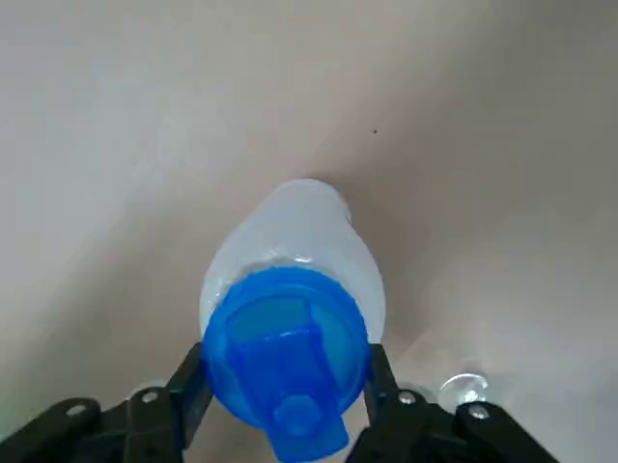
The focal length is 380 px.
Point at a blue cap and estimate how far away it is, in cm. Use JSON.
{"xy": [286, 346], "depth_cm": 12.6}
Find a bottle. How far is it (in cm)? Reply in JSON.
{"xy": [293, 308], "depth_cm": 13.0}
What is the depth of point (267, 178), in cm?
38.0
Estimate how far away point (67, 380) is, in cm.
44.5
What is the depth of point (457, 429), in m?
0.098
